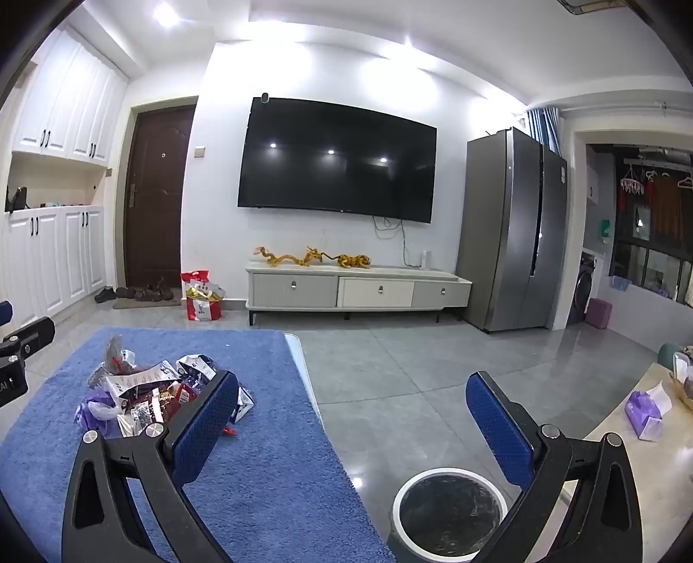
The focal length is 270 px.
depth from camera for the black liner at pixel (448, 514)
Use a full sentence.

Relative to the camera, the black liner at pixel (448, 514) sits at a depth of 1.4 feet.

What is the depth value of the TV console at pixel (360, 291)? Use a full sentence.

The TV console at pixel (360, 291) is at a depth of 6.4 feet.

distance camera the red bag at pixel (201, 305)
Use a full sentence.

The red bag at pixel (201, 305) sits 5.8 feet from the camera.

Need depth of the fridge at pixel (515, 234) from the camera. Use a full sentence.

The estimated depth of the fridge at pixel (515, 234) from the camera is 5.9 feet.

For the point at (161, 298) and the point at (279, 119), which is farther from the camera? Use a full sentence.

In terms of distance to the camera, between the point at (161, 298) and the point at (279, 119) the larger belongs to the point at (161, 298).

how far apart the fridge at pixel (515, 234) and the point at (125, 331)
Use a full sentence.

The real-world distance between the fridge at pixel (515, 234) and the point at (125, 331) is approximately 7.7 feet.

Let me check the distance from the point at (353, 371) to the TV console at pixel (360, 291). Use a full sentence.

A string stretched from the point at (353, 371) to the TV console at pixel (360, 291) would measure 2.4 feet.

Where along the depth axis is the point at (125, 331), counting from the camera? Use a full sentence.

The range from the camera to the point at (125, 331) is 1.7 feet.

